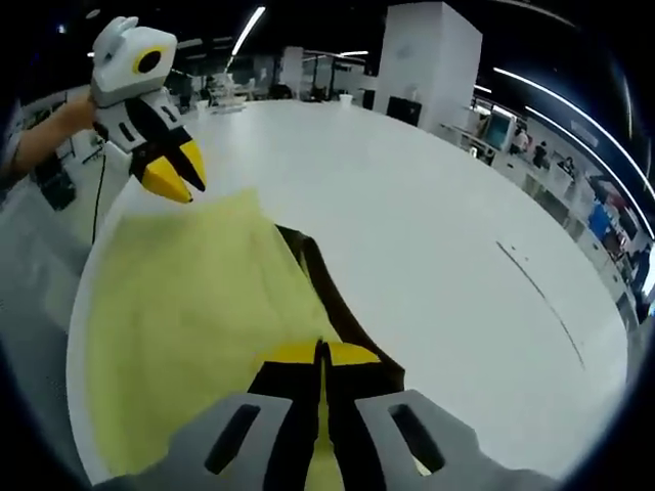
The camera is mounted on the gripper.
more distant: the spot at 387,285 or the spot at 366,364: The spot at 387,285
distance camera to the spot at 280,407: 5.2 centimeters
estimated depth of the spot at 464,384: 11.8 centimeters
the spot at 405,328/the spot at 445,249 farther from lens: The spot at 445,249
the spot at 386,220 distance to camera: 26.5 centimeters
the spot at 405,328 / the spot at 387,285 distance: 4.5 centimeters
